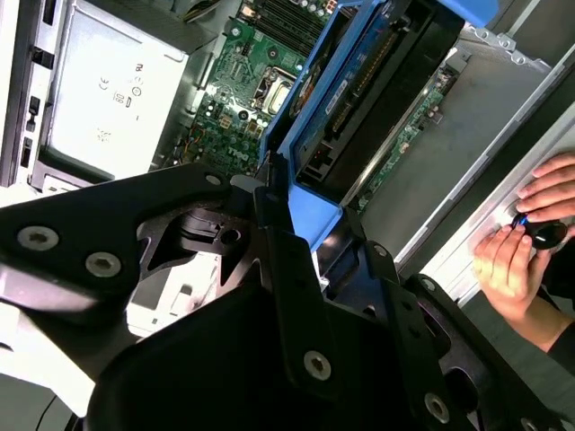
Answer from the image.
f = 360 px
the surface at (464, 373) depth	0.10m
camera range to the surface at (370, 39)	0.12m
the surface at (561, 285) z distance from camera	0.81m
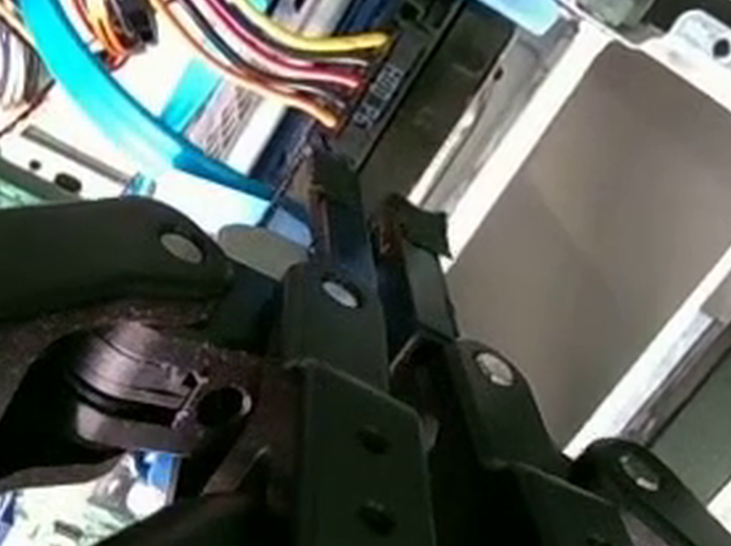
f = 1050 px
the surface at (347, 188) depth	0.15m
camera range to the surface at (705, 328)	0.19m
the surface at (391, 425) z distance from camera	0.10m
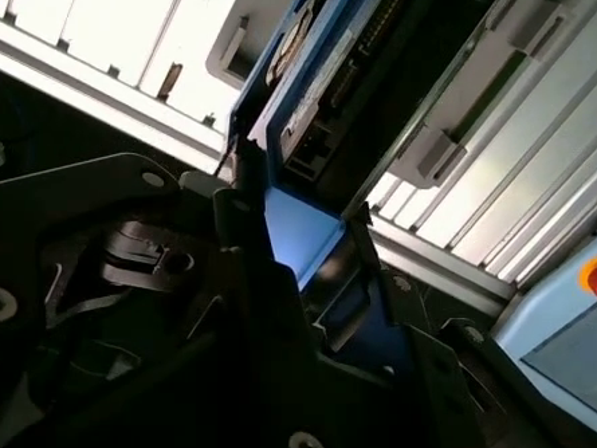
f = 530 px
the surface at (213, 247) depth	0.11m
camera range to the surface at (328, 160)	0.13m
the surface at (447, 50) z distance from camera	0.12m
